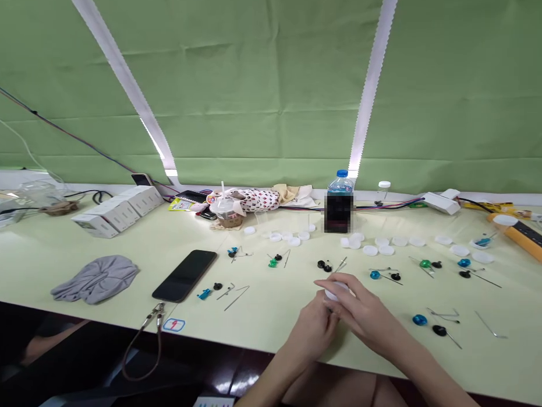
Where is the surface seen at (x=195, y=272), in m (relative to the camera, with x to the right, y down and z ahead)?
(-0.189, 0.230, 0.483)

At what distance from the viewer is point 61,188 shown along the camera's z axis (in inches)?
42.42

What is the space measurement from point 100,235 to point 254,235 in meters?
0.55

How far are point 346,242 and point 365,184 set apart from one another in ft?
0.99

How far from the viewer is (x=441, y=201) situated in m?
0.55

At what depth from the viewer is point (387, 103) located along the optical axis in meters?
0.46

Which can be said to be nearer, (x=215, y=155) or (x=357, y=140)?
(x=357, y=140)

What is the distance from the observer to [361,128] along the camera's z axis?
0.56m

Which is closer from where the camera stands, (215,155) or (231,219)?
(231,219)

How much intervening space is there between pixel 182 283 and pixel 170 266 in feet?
0.29

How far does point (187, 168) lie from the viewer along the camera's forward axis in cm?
79.3

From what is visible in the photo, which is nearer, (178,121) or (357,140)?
(357,140)

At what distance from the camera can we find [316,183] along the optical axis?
0.70m

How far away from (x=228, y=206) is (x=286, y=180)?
0.846 feet

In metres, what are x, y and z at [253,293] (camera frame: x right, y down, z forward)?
(-0.038, 0.264, 0.417)

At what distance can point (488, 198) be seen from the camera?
2.042ft

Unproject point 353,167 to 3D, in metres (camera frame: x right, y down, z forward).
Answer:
(0.291, -0.168, 0.629)

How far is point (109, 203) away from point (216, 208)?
17.32 inches

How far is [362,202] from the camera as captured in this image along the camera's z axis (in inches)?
26.85

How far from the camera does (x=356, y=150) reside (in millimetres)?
599

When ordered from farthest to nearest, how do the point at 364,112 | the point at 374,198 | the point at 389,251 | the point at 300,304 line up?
the point at 374,198, the point at 364,112, the point at 389,251, the point at 300,304

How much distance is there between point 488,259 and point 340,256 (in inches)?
14.19

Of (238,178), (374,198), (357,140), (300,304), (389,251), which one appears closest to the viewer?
(300,304)
